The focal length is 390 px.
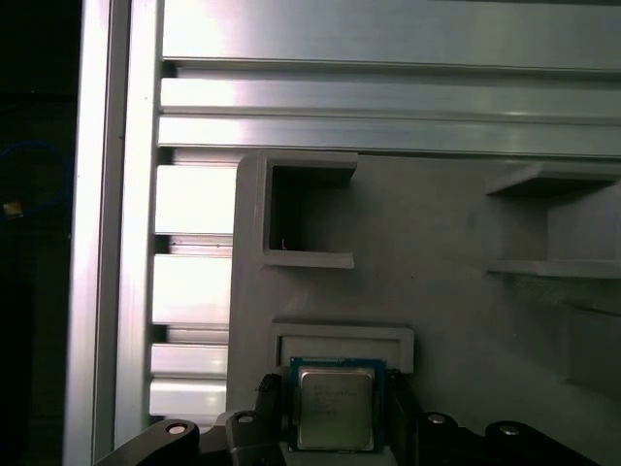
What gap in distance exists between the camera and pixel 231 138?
0.174 metres

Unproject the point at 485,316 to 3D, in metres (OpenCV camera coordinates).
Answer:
(0.075, 0.034, 0.164)

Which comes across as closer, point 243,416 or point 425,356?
point 243,416

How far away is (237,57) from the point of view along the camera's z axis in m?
0.174

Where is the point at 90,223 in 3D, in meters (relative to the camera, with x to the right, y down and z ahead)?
(-0.099, -0.006, 0.171)

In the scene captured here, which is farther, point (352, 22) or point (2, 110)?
point (2, 110)

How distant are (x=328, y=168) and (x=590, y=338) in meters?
0.123

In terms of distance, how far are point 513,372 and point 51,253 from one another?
1167mm

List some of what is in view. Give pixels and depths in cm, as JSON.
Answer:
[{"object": "square open-sided pocket", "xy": [306, 217], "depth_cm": 16.5}, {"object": "cpu", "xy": [334, 409], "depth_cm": 14.4}]

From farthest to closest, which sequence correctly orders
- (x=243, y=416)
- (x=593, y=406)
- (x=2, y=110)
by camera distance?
(x=2, y=110), (x=593, y=406), (x=243, y=416)

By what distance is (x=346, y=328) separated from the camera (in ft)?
0.504

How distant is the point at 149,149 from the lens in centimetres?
17.3

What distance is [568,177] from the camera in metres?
0.131

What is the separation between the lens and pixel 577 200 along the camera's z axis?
0.145 metres

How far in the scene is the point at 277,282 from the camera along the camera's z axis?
0.538 ft

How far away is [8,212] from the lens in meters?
1.028

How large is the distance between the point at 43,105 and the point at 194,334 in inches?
46.43

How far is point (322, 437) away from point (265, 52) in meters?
0.165
